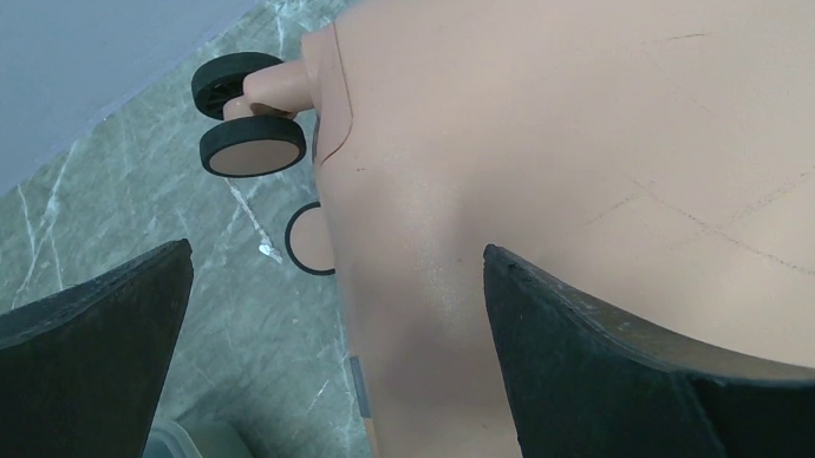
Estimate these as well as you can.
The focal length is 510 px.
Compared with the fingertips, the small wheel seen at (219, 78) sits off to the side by 6.2 cm left.
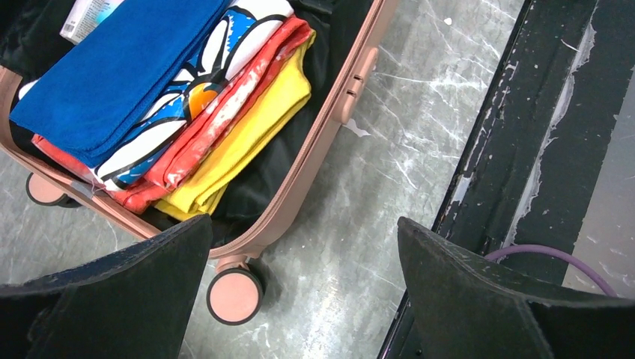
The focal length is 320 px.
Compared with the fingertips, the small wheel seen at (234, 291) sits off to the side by 7.5 cm left.
